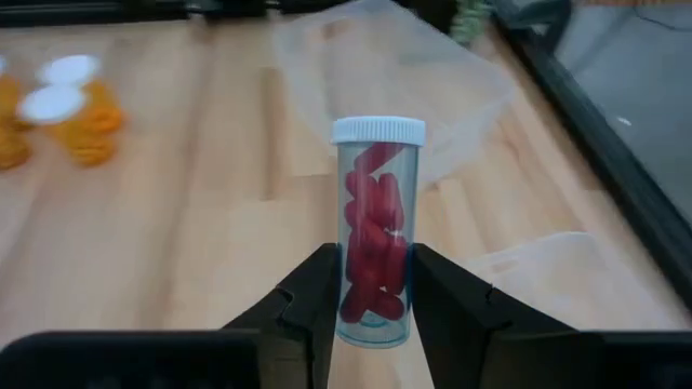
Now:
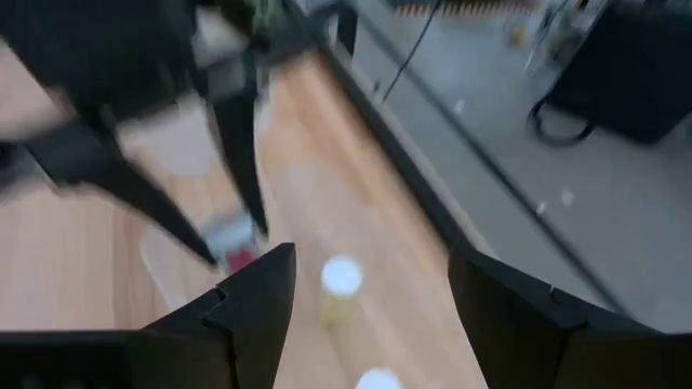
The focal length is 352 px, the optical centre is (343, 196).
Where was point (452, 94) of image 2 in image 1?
[616, 105]
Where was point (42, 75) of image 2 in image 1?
moved
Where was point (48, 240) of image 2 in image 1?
[254, 249]
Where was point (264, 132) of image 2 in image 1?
[464, 156]
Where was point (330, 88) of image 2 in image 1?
[538, 108]
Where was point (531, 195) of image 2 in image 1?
out of view
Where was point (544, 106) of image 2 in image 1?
out of view
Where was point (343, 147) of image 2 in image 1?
[560, 188]
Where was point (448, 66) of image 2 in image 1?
[615, 70]
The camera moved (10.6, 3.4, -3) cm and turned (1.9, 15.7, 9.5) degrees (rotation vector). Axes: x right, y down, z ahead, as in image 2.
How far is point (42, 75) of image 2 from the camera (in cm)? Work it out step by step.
Same point in image 1: it moved, so can't triangulate
Depth by eye ≈ 11.7 cm
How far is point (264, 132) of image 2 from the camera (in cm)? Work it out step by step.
Same point in image 1: (464, 156)
Lens distortion: small
With the camera's turn undone = (464, 156) rotated by (-1.9, -15.7, -9.5) degrees = (357, 159)
Disparity in x = 357 − 264 = 93 px
Pixels from centre = 357 − 343 = 14 px
Depth = (focal length × move right − pixels from centre × move ahead) ÷ disparity = (352 × 10.6 − 14 × (-3)) ÷ 93 = (3731.2 − (-42)) ÷ 93 = 3773.2 ÷ 93 = 40.6 cm
